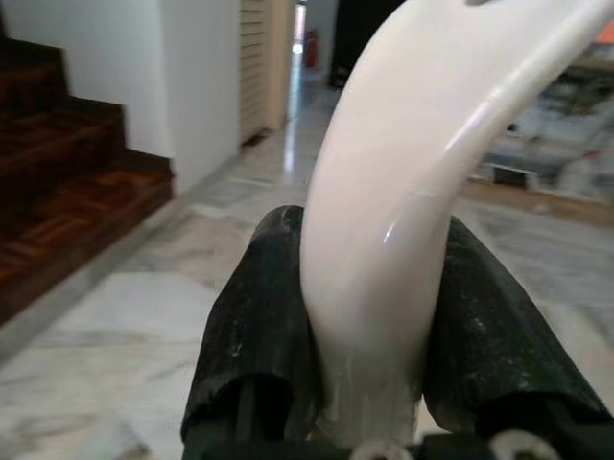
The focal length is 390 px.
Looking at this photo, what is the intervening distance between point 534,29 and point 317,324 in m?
0.070

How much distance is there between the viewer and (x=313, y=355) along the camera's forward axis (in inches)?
2.47

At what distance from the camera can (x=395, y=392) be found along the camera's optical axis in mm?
65

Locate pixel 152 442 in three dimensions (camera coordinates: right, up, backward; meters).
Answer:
(-0.319, -0.453, -0.811)

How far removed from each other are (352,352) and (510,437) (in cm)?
3.4

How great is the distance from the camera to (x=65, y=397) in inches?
33.98

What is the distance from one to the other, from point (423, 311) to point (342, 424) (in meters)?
0.026

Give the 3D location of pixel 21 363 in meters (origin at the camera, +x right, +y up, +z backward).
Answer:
(-0.661, -0.325, -0.912)

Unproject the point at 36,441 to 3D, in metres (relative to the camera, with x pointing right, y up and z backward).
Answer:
(-0.545, -0.441, -0.799)

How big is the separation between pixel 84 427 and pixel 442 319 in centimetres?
99.1

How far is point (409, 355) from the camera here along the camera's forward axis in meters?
0.061

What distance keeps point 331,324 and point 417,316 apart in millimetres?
13

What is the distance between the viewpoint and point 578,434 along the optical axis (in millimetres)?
67

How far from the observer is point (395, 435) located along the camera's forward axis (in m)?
0.070

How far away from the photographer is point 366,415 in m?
0.067

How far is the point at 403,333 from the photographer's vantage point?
0.059 metres

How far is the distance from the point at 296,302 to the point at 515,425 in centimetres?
4.7

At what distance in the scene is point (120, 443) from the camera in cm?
80.5
